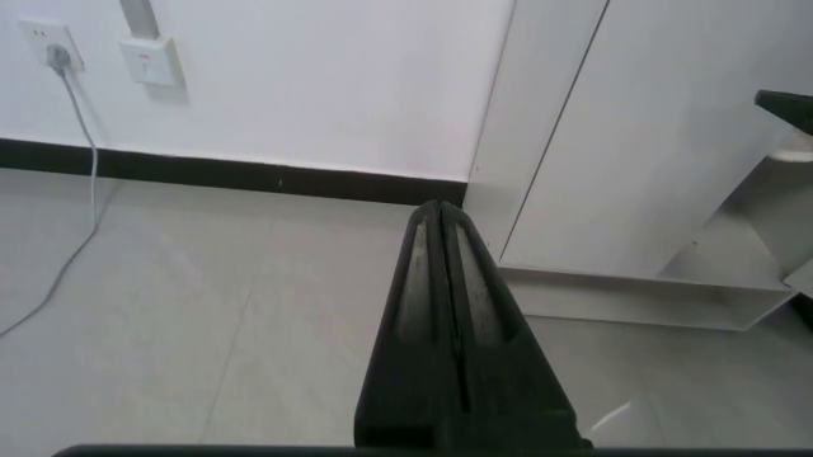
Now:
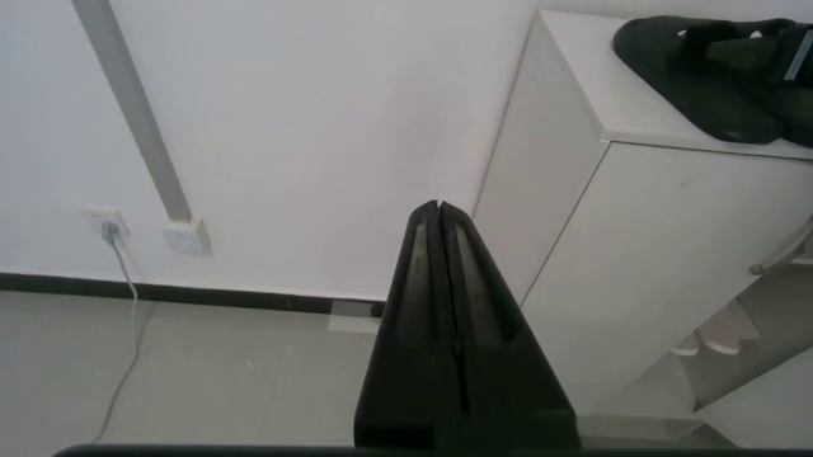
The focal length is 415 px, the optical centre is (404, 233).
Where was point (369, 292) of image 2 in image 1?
[376, 162]
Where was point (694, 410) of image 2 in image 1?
[781, 278]
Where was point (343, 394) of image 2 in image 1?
[346, 275]
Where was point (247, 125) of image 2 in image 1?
out of view
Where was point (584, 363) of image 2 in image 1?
[669, 154]
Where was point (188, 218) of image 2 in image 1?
[155, 35]
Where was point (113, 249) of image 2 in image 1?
[65, 87]
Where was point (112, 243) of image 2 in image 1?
[62, 75]
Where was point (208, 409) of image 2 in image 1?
[180, 285]
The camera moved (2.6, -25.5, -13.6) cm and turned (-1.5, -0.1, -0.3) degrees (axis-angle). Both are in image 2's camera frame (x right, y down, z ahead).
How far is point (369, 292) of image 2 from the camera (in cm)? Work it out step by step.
Match in image 1: (376, 162)
Lens distortion: small
Without the rotation = (376, 162) rotated by (1.5, 0.1, 0.3) degrees = (377, 151)
Shift in y = 151 - 292 = -141 px
Pixels from centre = 151 - 233 = -82 px
Depth = (focal length * move down - pixels from centre * move ahead) / shift = (415 * (-25.5) - (-82) * (-13.6)) / (-141) = (-10582.5 - 1115.2) / (-141) = -11697.7 / (-141) = 83.0 cm
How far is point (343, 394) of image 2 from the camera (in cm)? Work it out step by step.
Match in image 1: (346, 275)
Lens distortion: small
Without the rotation = (346, 275) rotated by (1.5, 0.1, 0.3) degrees = (347, 264)
Shift in y = 264 - 394 = -130 px
Pixels from centre = 264 - 233 = 31 px
Depth = (focal length * move down - pixels from centre * move ahead) / shift = (415 * (-25.5) - 31 * (-13.6)) / (-130) = (-10582.5 - (-421.6)) / (-130) = -10160.9 / (-130) = 78.2 cm
